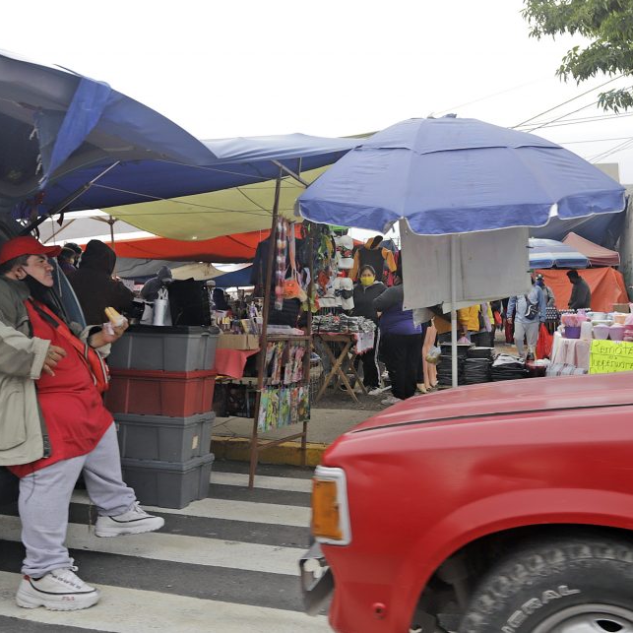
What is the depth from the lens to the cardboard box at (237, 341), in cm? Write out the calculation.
Opposite edges: (217, 341), (259, 343)
Actual span across the line of sight ≈ 36.0 cm
Span in pixels = sqrt((259 - 217)^2 + (343 - 341)^2) = 42 px
Focal length ≈ 770 px
Depth = focal length * actual span / span in pixels = 770 * 36.0 / 42 = 660.0 cm
